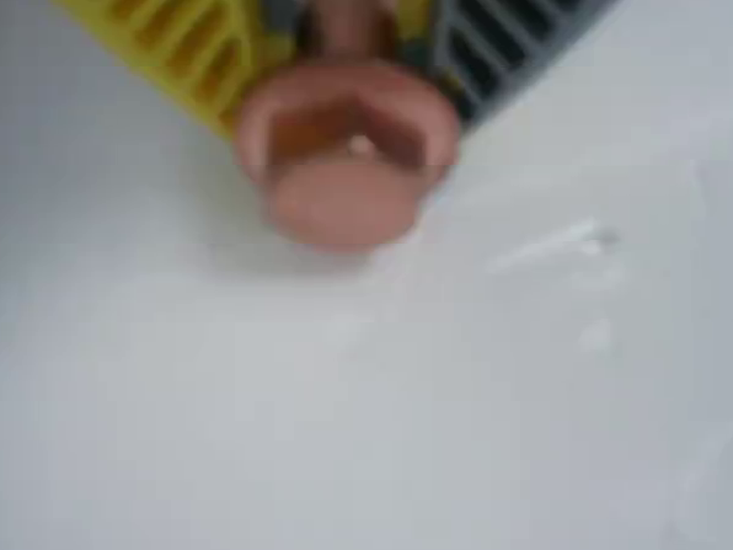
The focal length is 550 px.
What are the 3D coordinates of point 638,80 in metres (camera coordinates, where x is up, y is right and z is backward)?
(0.044, 0.062, -0.127)

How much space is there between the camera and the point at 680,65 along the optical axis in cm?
12.7

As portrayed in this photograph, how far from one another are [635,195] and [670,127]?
0.056 feet

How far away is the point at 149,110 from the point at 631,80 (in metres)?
0.108

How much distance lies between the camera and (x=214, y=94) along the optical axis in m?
0.083

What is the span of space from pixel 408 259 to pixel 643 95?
6.6cm

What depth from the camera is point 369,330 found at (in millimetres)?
142

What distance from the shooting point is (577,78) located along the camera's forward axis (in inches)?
4.97

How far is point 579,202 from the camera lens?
0.443 ft

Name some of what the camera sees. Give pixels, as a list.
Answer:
- bolt [346,160]
- white board [349,455]

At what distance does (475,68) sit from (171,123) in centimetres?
7.3

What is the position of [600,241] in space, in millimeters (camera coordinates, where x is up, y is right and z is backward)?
(8, 58, -138)

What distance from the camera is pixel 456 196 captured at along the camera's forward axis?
133 millimetres

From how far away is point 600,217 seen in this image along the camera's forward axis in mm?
136

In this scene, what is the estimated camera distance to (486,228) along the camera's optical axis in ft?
0.445
